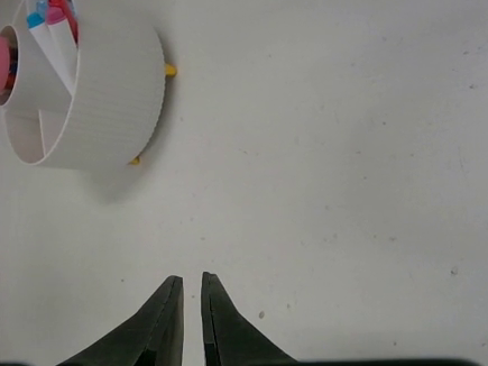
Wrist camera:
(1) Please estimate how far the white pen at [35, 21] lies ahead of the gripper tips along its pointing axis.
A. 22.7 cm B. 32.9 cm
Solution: A. 22.7 cm
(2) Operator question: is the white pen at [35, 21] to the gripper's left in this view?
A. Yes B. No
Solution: A. Yes
